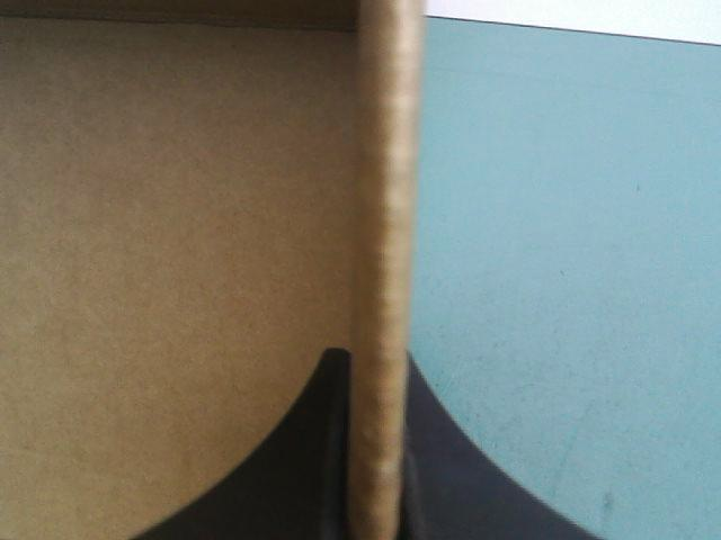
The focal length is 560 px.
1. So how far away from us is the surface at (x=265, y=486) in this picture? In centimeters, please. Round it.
The surface at (x=265, y=486) sits about 7 cm away.
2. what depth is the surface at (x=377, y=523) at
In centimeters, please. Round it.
It's roughly 8 cm from the lens.
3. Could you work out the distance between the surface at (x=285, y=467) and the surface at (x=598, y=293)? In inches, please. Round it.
About 14 in.
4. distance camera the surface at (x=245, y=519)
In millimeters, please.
About 62 mm from the camera.
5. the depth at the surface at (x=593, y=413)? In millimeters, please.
Somewhere near 354 mm.
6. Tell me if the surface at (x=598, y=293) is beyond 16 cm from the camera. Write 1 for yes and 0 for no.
1
